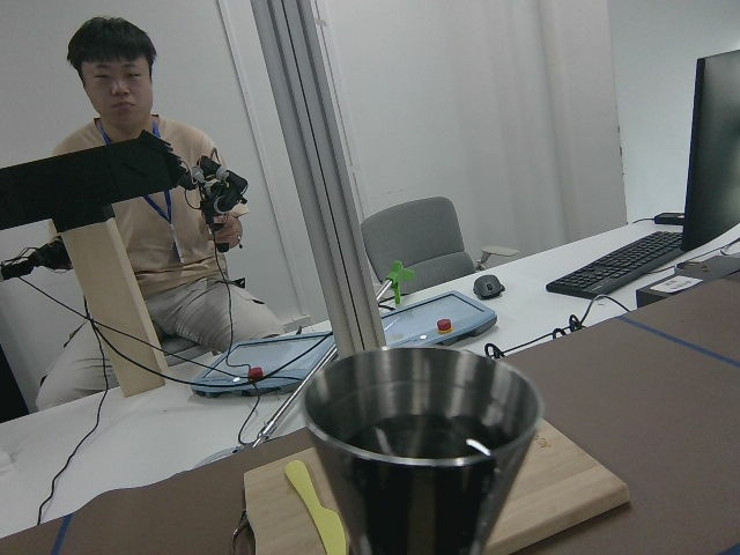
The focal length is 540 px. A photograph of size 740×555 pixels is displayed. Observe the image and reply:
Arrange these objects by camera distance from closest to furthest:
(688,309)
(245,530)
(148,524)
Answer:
(245,530), (148,524), (688,309)

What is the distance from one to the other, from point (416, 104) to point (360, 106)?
0.297 metres

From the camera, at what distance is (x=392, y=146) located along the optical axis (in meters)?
2.678

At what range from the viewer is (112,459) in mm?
971

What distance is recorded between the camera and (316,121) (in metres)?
0.616

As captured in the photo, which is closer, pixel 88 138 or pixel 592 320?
pixel 592 320

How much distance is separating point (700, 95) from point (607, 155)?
1599 millimetres

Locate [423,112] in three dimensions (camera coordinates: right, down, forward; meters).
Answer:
(0.267, -0.843, 2.699)

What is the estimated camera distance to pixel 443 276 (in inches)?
85.82

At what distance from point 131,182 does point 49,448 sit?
0.567 m

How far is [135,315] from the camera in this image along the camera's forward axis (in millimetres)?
1206

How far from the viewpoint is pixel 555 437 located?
553mm

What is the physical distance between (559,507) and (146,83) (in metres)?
1.554

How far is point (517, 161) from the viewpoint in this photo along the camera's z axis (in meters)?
2.811

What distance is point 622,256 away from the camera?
1335 mm

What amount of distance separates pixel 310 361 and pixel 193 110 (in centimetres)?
168.6

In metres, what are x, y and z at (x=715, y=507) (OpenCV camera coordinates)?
(0.286, 0.188, 0.444)

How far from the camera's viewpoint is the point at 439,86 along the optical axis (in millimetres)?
2699

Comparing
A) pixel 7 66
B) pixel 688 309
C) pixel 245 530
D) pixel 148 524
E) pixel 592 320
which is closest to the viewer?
pixel 245 530

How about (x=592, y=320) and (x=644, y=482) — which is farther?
(x=592, y=320)

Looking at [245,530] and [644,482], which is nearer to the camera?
[644,482]

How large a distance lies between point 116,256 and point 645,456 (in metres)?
1.071

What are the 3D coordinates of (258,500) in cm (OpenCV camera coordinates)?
(-11.8, 23.0, 56.4)
